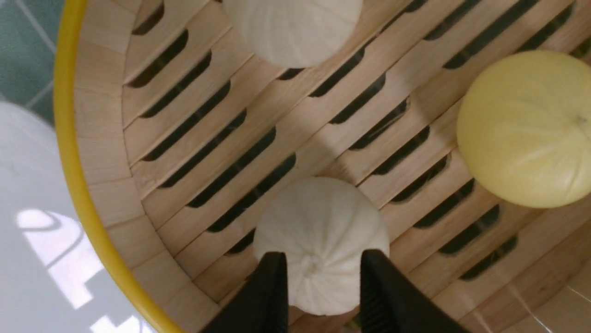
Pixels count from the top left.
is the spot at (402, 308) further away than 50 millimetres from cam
yes

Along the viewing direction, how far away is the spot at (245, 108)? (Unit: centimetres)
In this image, the depth of the spot at (245, 108) is roughly 18.2 centimetres.

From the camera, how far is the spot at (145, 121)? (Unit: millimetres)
In camera coordinates, the spot at (145, 121) has a depth of 186 millimetres.

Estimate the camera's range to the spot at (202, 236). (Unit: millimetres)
The camera is separated from the spot at (202, 236) by 188 millimetres.

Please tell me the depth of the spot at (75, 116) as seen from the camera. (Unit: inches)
The depth of the spot at (75, 116) is 6.0 inches.

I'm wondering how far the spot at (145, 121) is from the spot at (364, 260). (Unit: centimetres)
A straight line from the spot at (364, 260) to the spot at (145, 121) would be 12.4 centimetres long.

